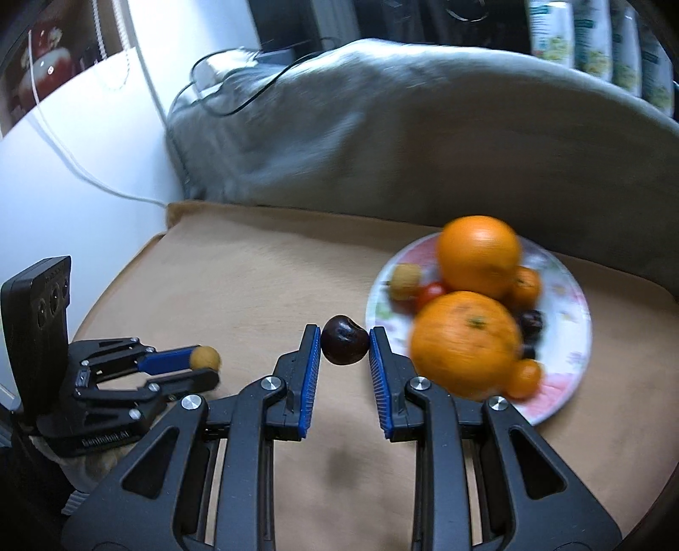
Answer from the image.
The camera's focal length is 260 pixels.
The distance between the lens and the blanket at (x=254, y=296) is 10.4 inches.
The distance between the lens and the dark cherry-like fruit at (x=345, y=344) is 4.5 inches.
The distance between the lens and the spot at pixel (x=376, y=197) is 9.8 inches.
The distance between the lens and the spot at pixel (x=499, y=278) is 5.8 inches.
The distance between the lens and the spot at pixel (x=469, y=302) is 5.4 inches.
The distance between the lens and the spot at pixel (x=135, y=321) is 10.9 inches.
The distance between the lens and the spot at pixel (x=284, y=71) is 8.4 inches.
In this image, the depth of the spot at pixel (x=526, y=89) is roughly 4.7 inches.
